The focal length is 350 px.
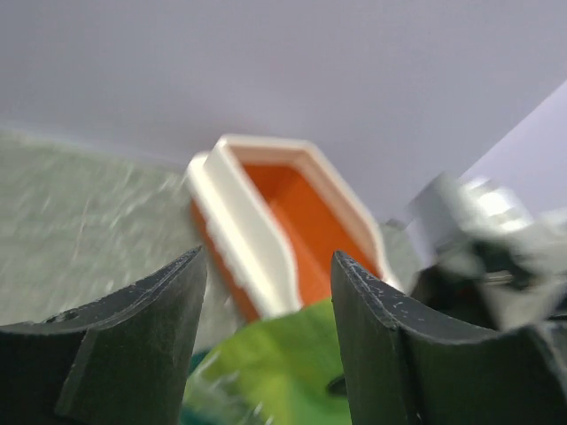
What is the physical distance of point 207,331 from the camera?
0.503 m

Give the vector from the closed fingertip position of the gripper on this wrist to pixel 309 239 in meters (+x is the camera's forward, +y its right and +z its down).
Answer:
(0.574, 0.063, 0.034)

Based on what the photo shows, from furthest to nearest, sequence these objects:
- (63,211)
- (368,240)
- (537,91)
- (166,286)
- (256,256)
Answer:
1. (537,91)
2. (368,240)
3. (63,211)
4. (256,256)
5. (166,286)

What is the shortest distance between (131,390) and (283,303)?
38.3cm

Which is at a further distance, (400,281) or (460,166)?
(460,166)

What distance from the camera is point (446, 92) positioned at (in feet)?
2.390

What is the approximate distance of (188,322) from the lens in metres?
0.123

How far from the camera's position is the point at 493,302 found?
0.599 ft

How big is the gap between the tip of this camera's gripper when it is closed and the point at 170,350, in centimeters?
5.8

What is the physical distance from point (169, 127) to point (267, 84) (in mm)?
200

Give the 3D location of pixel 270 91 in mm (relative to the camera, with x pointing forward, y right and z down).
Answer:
(641, -22, -228)

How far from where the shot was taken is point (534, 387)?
3.5 centimetres

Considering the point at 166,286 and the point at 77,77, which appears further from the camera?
the point at 77,77

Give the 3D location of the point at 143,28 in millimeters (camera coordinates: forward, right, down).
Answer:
(517, -209, -280)

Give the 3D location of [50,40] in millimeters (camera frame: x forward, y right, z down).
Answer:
(501, -338, -255)

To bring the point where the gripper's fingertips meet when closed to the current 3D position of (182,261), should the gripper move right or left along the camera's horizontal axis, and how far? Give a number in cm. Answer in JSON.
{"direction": "left", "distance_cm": 3.0}

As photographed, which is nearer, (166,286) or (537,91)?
(166,286)

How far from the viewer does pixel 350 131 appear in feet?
2.469

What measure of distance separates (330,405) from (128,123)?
57.5 cm

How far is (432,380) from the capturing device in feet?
0.178

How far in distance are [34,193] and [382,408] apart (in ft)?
1.940

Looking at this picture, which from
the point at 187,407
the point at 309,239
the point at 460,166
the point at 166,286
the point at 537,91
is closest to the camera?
the point at 166,286

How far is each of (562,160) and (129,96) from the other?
0.890m

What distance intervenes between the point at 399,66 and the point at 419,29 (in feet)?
0.229

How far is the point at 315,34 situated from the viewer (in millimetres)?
579

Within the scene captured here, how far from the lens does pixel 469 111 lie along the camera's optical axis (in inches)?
30.82

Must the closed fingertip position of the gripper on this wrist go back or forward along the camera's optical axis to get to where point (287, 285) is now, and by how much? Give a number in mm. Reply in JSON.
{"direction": "forward", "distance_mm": 302}
